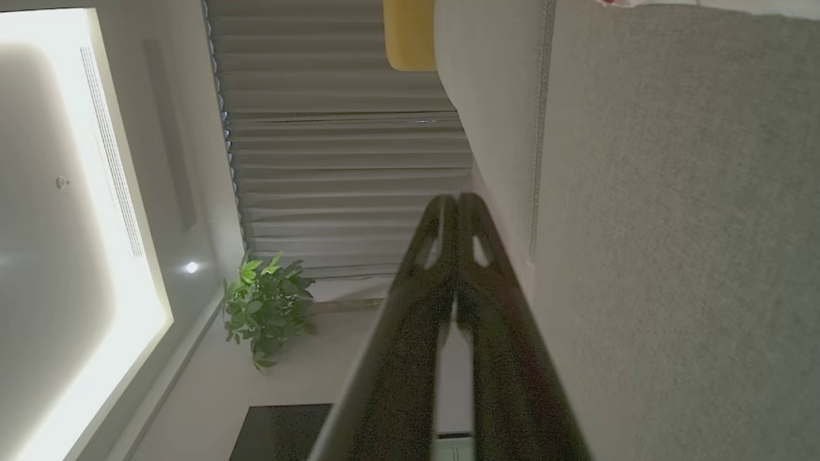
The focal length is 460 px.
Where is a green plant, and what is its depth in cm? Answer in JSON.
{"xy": [265, 306], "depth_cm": 327.9}
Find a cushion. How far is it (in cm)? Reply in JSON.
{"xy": [494, 8], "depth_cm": 71.2}
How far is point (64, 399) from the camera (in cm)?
255.8
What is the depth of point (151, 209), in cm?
323.7
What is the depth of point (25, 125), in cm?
234.9
